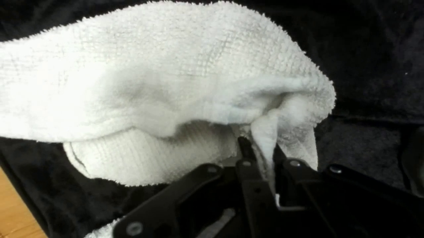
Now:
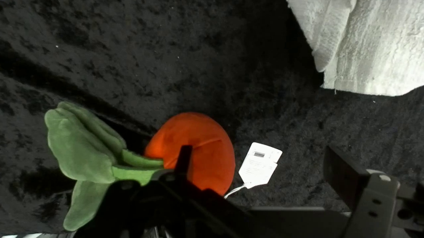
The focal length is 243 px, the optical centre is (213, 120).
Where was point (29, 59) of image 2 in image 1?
[378, 98]
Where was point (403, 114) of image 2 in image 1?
out of view
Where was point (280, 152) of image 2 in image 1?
out of view
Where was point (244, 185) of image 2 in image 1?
out of view
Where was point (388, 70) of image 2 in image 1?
out of view
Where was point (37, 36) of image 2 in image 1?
[389, 73]
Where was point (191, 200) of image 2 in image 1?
on the gripper
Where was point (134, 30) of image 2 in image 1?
out of view
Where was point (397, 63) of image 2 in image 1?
out of view
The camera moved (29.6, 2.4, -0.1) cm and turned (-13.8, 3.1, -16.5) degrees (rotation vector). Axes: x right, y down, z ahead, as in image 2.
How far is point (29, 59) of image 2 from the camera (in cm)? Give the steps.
In image 1: (378, 98)
Lens distortion: small
Without the rotation = (378, 98) rotated by (13.8, -3.1, 16.5) degrees = (371, 86)
Parallax in x = 371 − 29 = 342 px
Pixels from centre = 371 − 213 = 158 px
Depth = (focal length × move right − pixels from centre × move ahead) / parallax = (243 × 29.6 − 158 × (-0.1)) / 342 = (7192.8 − (-15.8)) / 342 = 7208.6 / 342 = 21.1 cm
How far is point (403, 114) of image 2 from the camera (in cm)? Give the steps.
In image 1: out of view, so can't triangulate
Estimated depth ≈ 22.8 cm
